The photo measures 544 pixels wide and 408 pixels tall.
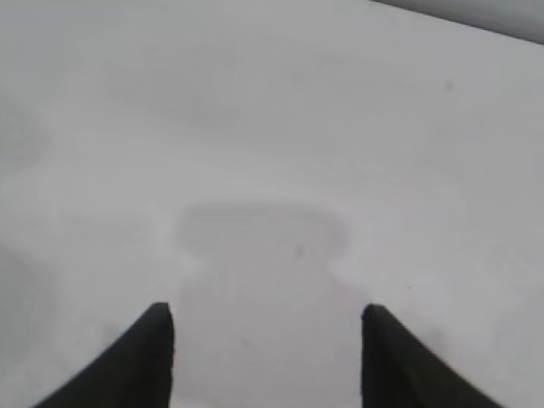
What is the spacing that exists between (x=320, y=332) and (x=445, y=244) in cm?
8.4

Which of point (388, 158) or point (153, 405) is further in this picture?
point (388, 158)

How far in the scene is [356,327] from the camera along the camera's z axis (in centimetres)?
28.3

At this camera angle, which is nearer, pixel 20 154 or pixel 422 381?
pixel 422 381

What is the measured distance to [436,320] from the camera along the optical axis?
28.4cm

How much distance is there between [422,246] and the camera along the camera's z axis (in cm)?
29.1

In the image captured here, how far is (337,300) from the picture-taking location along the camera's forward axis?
0.936ft

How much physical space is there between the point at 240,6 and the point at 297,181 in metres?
0.113

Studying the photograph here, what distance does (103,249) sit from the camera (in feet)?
0.949

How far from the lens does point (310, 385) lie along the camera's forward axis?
276 millimetres

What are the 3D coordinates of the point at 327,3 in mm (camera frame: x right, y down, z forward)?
(33, -121, 323)

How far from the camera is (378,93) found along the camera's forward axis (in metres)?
0.307

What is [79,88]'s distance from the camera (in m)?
0.305

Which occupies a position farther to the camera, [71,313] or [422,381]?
[71,313]

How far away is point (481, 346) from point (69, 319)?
0.216 metres

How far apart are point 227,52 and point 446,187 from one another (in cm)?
14.7

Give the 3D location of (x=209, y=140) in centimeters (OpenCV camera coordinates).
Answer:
(-3.6, -3.6, 30.1)

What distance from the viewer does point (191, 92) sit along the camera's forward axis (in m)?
0.305

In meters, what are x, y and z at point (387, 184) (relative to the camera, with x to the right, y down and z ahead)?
(0.064, -0.011, 0.297)

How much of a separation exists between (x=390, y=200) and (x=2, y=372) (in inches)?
8.76

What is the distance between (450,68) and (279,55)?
0.099 meters
